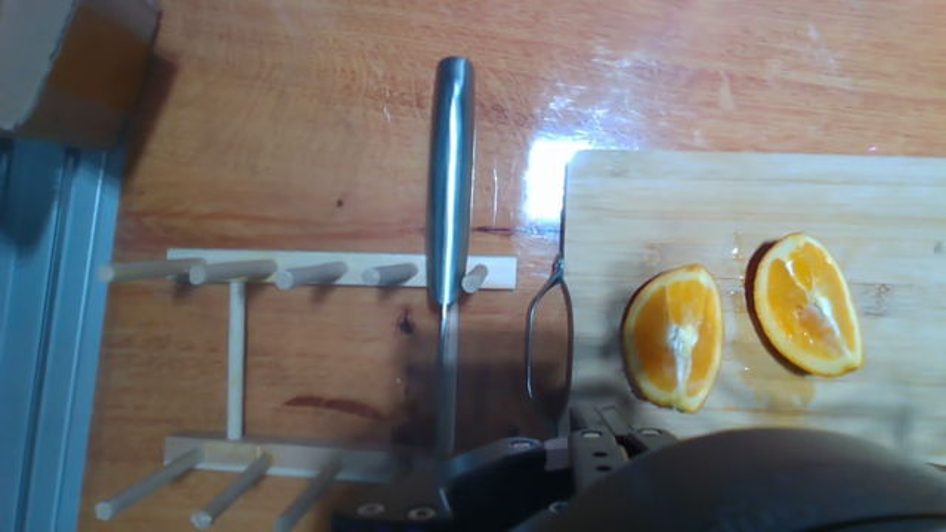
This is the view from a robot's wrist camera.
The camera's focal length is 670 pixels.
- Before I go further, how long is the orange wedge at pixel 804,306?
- About 7.5 centimetres.
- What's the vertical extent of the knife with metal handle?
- Its top is 5.1 centimetres up.
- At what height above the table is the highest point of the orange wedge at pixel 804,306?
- Its top is 5.3 centimetres up.
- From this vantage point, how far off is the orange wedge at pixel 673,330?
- Looks like 35.9 centimetres.
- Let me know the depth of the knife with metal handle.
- Roughly 37.1 centimetres.
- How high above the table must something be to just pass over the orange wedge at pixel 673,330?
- Its top is 5.1 centimetres up.
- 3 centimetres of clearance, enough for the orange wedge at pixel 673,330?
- No.
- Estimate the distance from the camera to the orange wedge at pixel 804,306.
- It's roughly 35.9 centimetres from the lens.
